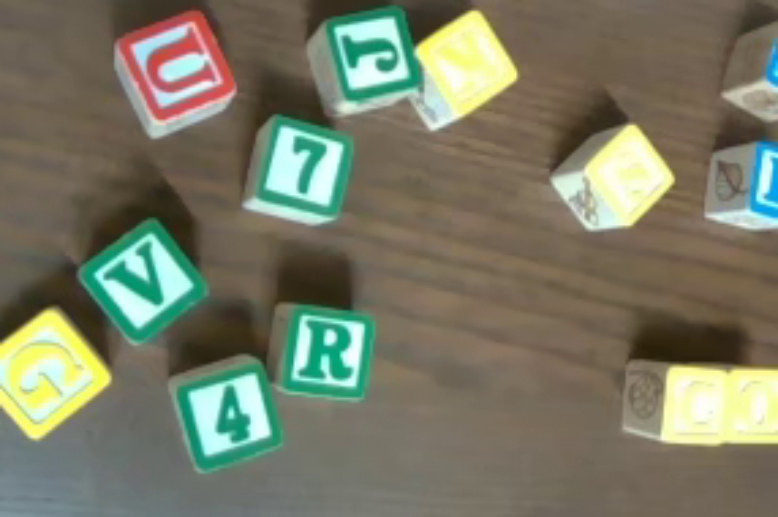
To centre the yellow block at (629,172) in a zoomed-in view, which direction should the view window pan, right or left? Right.
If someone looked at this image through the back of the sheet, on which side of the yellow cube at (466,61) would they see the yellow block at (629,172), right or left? Left.
